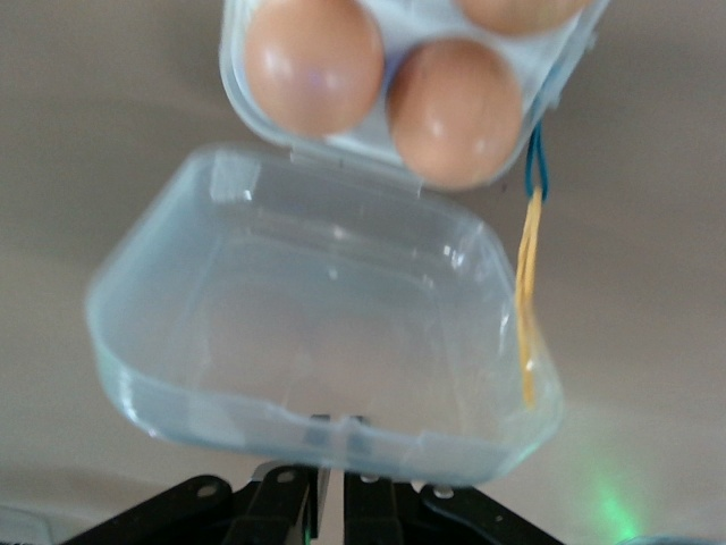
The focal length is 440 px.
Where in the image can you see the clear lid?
(317, 330)

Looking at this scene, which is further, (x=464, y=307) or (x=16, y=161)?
(x=464, y=307)

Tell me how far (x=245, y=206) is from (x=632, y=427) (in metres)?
0.335

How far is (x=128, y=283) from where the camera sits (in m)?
0.228

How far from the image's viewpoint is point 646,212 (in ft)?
0.681

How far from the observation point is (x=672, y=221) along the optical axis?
0.211 metres

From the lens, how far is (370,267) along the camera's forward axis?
235 mm

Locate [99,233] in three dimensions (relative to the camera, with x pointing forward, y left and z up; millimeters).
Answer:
(216, 133, 22)

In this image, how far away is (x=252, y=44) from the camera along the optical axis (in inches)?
4.97

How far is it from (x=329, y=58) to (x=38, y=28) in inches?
4.52

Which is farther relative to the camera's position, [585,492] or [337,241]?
[585,492]

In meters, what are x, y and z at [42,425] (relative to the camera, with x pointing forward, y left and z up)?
(0.346, 0.257, -0.117)

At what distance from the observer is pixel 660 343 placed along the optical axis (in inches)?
10.77

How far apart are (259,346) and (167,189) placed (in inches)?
4.35

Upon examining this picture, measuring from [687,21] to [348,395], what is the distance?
0.844ft

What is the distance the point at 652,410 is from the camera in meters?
0.326

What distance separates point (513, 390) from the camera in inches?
10.26

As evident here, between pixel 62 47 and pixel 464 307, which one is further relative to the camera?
pixel 464 307
